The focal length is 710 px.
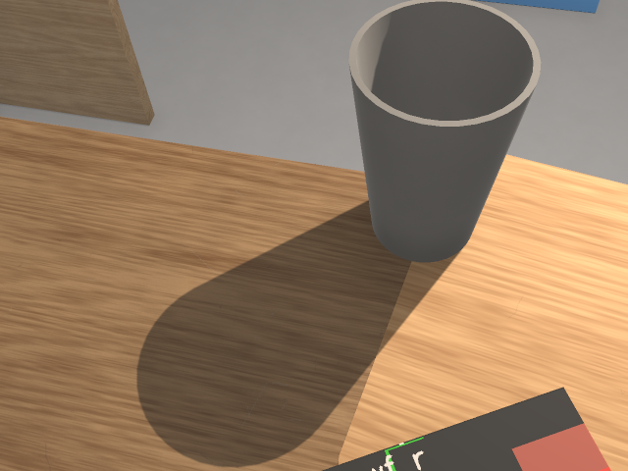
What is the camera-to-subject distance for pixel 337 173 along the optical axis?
411 mm

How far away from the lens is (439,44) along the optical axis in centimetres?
33.2

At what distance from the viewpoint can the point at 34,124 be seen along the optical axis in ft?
1.46

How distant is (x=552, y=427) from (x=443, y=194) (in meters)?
0.11

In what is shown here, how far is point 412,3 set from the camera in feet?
1.03

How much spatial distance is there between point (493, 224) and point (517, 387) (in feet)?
0.31

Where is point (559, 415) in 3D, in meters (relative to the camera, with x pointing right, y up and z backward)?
(0.097, -0.071, -0.281)

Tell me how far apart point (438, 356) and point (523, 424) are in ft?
0.22

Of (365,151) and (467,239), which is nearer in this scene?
(365,151)

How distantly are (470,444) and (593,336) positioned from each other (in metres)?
0.11

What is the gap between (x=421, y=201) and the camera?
322mm

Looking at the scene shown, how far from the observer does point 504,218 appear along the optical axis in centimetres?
38.7

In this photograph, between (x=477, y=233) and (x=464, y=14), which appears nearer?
(x=464, y=14)

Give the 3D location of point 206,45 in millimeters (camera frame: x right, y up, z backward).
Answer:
(-263, 465, -1752)

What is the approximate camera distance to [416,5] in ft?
1.04

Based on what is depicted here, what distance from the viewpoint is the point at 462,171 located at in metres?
0.30

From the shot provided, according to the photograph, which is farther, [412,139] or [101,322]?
[101,322]
